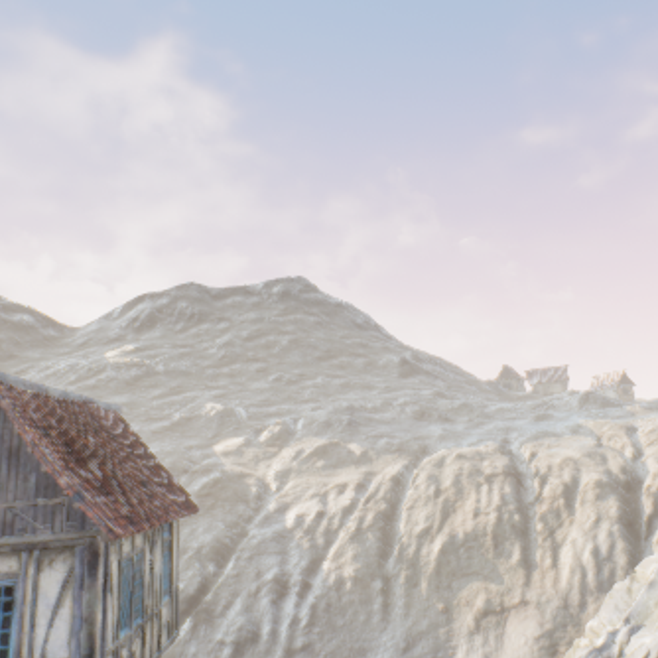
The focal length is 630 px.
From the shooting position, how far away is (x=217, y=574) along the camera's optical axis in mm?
42287

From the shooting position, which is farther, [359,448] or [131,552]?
[359,448]

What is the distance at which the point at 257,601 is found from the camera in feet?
126

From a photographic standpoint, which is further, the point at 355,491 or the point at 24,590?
the point at 355,491

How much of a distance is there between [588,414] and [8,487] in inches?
2687

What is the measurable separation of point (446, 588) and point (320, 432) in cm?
3031

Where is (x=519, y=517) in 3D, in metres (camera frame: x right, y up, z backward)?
(12.93, -12.57, -42.70)

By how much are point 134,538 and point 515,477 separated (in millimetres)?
39530

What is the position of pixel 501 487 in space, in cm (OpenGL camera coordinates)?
(1279, -1154, -4642)

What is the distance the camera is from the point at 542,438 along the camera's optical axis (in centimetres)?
5724

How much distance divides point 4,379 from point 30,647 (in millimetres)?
4711

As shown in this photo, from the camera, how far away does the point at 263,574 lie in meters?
41.0

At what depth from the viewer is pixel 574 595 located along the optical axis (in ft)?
114

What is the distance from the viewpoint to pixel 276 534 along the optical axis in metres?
45.4

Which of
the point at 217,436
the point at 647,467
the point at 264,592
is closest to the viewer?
the point at 264,592

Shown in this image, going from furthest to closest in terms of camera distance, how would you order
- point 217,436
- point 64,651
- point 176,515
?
1. point 217,436
2. point 176,515
3. point 64,651

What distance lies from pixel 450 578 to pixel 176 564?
25601 mm

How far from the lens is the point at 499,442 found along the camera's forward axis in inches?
2302

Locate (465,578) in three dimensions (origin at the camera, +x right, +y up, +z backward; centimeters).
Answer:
(834, -1479, -3849)

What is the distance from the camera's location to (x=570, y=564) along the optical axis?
3672 cm

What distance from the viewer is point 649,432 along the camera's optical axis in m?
52.6

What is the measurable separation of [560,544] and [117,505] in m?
33.5

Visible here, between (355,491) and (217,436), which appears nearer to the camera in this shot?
(355,491)
